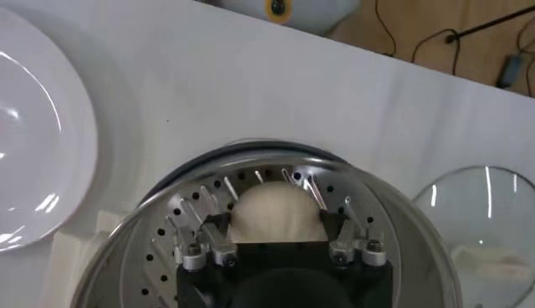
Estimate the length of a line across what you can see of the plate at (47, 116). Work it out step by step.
Actual size: about 25.4 cm
Edge pixels: (48, 38), (48, 233)
Size in pixels = 233 - 38 = 195 px
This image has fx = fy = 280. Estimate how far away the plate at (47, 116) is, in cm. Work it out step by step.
Distance from the camera = focal length * actual size / size in pixels = 280 * 25.4 / 195 = 36.5 cm
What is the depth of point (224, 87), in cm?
38.1
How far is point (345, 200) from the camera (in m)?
0.28
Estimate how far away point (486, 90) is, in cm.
41.2
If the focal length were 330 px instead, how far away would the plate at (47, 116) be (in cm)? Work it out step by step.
Distance from the camera = focal length * actual size / size in pixels = 330 * 25.4 / 195 = 43.0 cm
